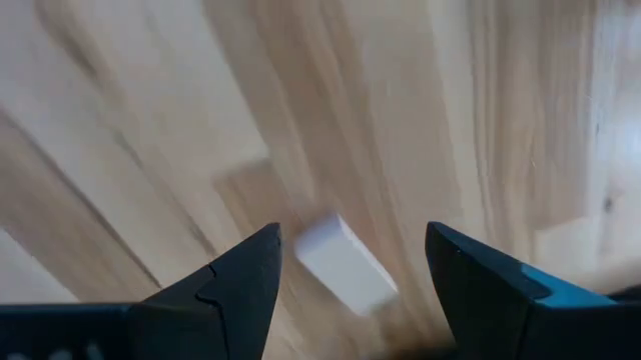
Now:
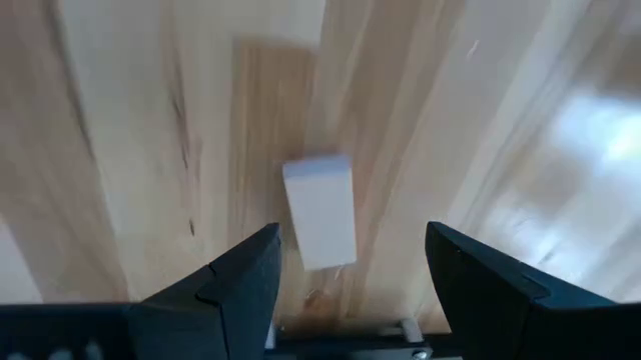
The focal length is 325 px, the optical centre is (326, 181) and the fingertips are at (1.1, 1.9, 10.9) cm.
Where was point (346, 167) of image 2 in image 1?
[342, 223]
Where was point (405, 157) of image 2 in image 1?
[390, 191]
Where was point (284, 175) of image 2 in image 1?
[297, 251]
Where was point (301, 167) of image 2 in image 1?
[308, 238]
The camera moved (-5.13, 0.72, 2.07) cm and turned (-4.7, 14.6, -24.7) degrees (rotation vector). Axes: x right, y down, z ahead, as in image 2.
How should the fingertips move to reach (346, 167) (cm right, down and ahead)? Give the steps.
Same point in image 1: (342, 223)
Lens distortion: small
With the camera's turn undone = (342, 223) rotated by (4.7, -14.6, 24.7) degrees = (247, 183)
Shift in x = 247 - 346 = -99 px
Pixels from centre = 247 - 326 = -79 px
Depth = (focal length * move right - pixels from centre * move ahead) / shift = (325 * (-5.13) - (-79) * 2.07) / (-99) = (-1667.25 - (-163.53)) / (-99) = -1503.72 / (-99) = 15.2 cm
Right of the camera = (x - centre x) * depth / focal length = (346 - 326) * 15.2 / 325 = 0.9 cm
Down from the camera = (y - centre y) * depth / focal length = (167 - 181) * 15.2 / 325 = -0.7 cm
From the fingertips = (right, down, depth) - fingertips = (0.9, -0.7, 15.2) - (1.1, 1.9, 10.9) = (-0.2, -2.6, 4.3) cm
Is that point where the fingertips would close? no
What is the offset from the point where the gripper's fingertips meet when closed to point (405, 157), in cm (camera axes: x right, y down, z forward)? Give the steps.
Same point in image 1: (390, 191)
Lens distortion: small
With the camera's turn undone = (390, 191) rotated by (4.7, -14.6, 24.7) degrees = (305, 173)
Shift in x = 305 - 405 = -100 px
Pixels from centre = 305 - 326 = -21 px
Depth = (focal length * move right - pixels from centre * move ahead) / shift = (325 * (-5.13) - (-21) * 2.07) / (-100) = (-1667.25 - (-43.47)) / (-100) = -1623.78 / (-100) = 16.2 cm
Right of the camera = (x - centre x) * depth / focal length = (405 - 326) * 16.2 / 325 = 3.9 cm
Down from the camera = (y - centre y) * depth / focal length = (157 - 181) * 16.2 / 325 = -1.2 cm
From the fingertips = (right, down, depth) - fingertips = (3.9, -1.2, 16.2) - (1.1, 1.9, 10.9) = (2.8, -3.1, 5.3) cm
Is that point where the fingertips would close? no
